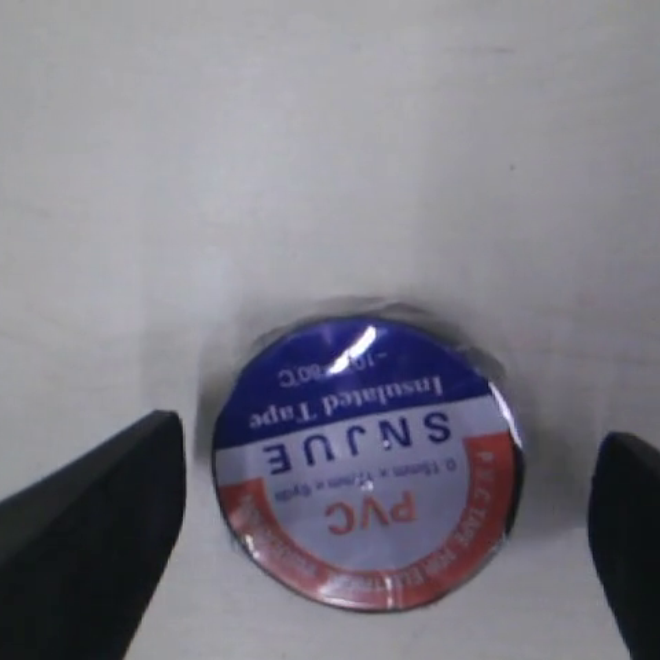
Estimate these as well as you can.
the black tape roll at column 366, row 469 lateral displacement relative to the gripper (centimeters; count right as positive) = -0.3
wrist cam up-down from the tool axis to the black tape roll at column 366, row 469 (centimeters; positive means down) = -0.9
